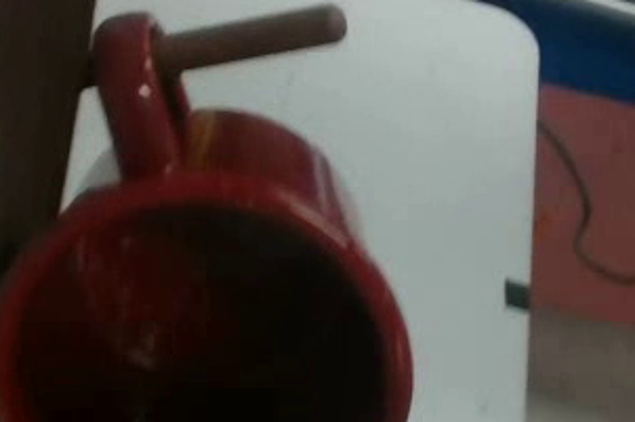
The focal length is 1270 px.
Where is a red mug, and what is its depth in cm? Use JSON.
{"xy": [205, 311], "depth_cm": 37.4}
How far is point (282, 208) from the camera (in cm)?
27.4
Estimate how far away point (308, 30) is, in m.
0.287
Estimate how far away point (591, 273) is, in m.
1.322
